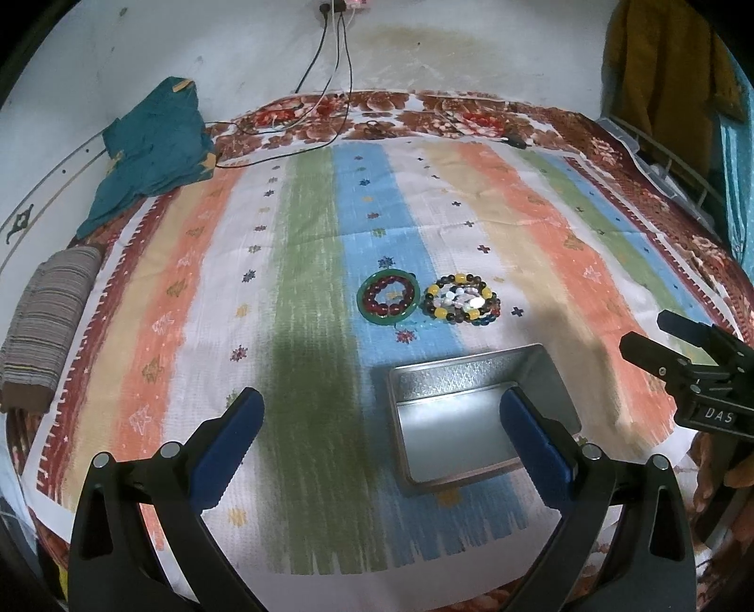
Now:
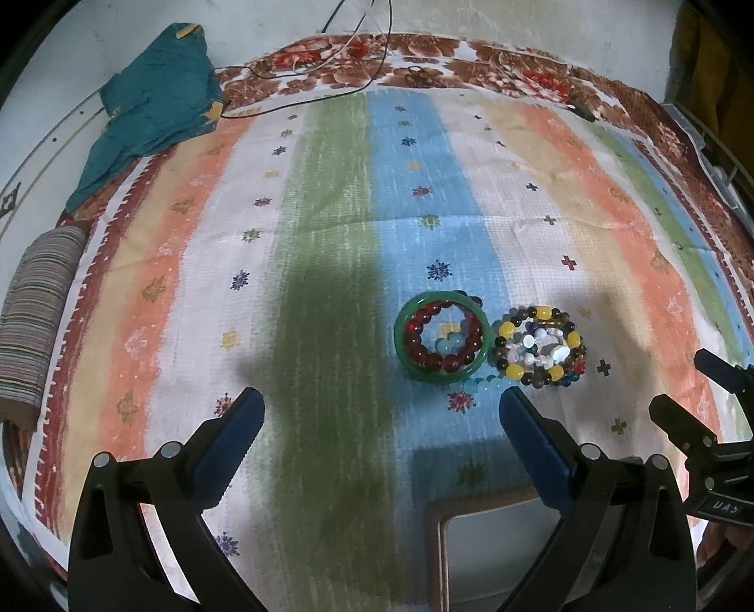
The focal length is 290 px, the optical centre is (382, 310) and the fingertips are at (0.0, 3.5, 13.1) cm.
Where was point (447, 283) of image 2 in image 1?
[391, 268]
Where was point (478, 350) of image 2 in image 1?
[412, 301]
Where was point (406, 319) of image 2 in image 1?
[364, 289]
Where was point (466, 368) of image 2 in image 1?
[405, 312]
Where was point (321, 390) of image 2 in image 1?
[308, 333]
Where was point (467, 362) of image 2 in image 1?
[405, 308]
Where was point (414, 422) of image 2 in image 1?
[373, 349]
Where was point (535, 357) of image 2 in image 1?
[455, 304]
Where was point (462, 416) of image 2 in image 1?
[406, 345]
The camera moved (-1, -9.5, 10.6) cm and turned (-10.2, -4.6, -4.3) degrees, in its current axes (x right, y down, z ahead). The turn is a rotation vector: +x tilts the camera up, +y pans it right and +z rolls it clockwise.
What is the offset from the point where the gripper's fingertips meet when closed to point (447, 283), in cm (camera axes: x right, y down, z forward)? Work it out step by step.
Match in image 1: (391, 268)
Lens distortion: small
With the camera's turn undone = (391, 268) rotated by (10.2, 4.6, 4.3) degrees = (421, 215)
Parallax in y = 215 - 283 = -68 px
Pixels from centre = 215 - 310 = -95 px
Depth = (focal length * move down - pixels from centre * move ahead) / parallax = (290 * (-9.5) - (-95) * 10.6) / (-68) = (-2755 - (-1007)) / (-68) = -1748 / (-68) = 25.7 cm
Right of the camera ~ 5.9 cm
Down from the camera ~ -2.5 cm
Offset = (right, down, depth) - fingertips = (5.9, -2.5, 25.7) - (0.0, 3.5, 13.1) = (5.9, -6.0, 12.6) cm
Is that point where the fingertips would close? no
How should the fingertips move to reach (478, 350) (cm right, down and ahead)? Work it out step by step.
Match in image 1: (412, 301)
Lens distortion: small
With the camera's turn undone = (412, 301) rotated by (10.2, 4.6, 4.3) degrees = (439, 251)
Parallax in y = 251 - 350 = -99 px
Pixels from centre = 251 - 310 = -59 px
Depth = (focal length * move down - pixels from centre * move ahead) / parallax = (290 * (-9.5) - (-59) * 10.6) / (-99) = (-2755 - (-625.4)) / (-99) = -2129.6 / (-99) = 21.5 cm
Right of the camera ~ 7.5 cm
Down from the camera ~ 3.0 cm
Offset = (right, down, depth) - fingertips = (7.5, 3.0, 21.5) - (0.0, 3.5, 13.1) = (7.5, -0.5, 8.4) cm
Is that point where the fingertips would close? no
